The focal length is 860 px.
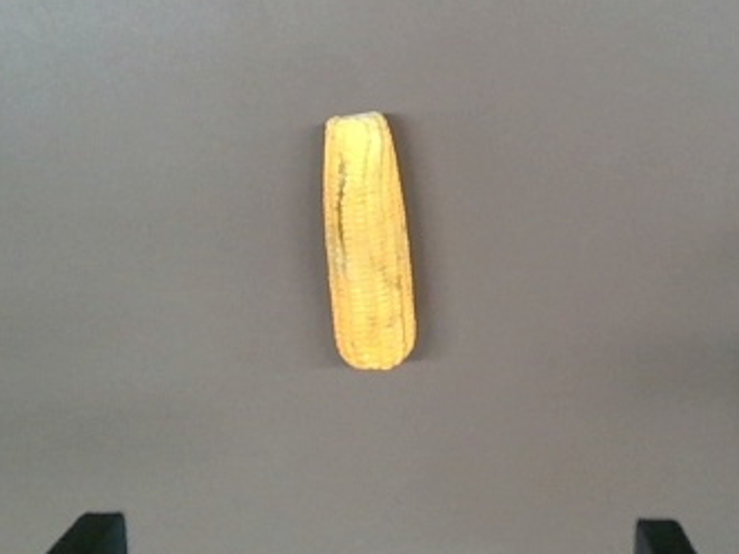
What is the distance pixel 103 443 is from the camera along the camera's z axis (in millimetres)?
600

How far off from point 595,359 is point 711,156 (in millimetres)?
148

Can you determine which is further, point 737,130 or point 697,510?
point 697,510

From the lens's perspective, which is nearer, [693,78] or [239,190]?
[693,78]

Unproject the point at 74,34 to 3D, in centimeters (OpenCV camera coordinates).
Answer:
(-18.0, -14.9, 53.6)

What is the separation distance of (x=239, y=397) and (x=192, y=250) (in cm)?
10.2

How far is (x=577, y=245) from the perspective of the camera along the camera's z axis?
53.5 cm

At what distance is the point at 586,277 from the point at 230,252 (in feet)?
0.74

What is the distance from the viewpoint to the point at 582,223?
53.1 centimetres

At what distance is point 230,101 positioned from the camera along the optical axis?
0.54m

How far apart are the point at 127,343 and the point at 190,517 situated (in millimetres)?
128

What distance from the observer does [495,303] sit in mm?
549

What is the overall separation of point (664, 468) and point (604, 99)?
248mm

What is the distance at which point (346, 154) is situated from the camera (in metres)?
0.49

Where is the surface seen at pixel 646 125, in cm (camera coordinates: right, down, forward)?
(17.0, -9.3, 51.3)

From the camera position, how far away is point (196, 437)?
1.943 ft

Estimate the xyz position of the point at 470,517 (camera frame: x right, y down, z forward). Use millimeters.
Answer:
(69, 161, 586)

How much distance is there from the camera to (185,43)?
531 millimetres

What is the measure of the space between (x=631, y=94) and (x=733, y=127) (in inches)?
2.63

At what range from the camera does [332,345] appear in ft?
1.86
